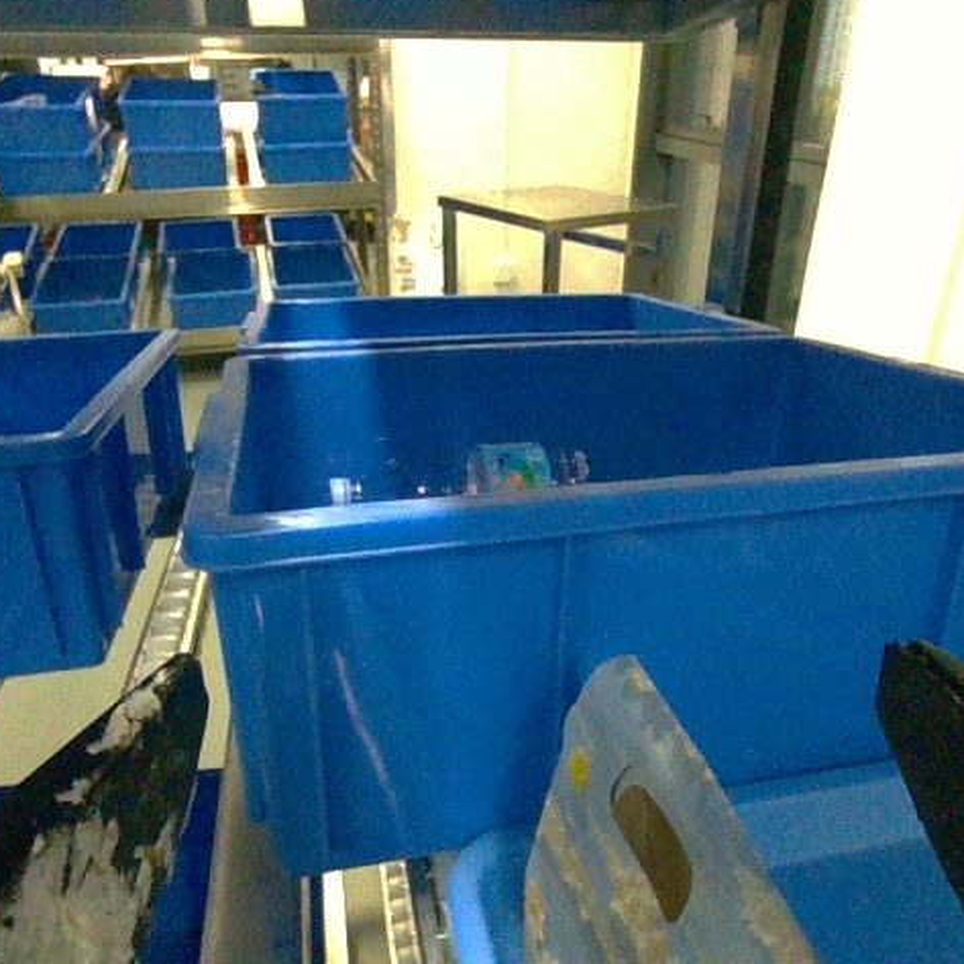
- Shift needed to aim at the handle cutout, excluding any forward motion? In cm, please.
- Correction is 3.6 centimetres right and 12.4 centimetres down.
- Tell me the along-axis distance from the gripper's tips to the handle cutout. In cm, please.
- Around 6.4 centimetres to go.
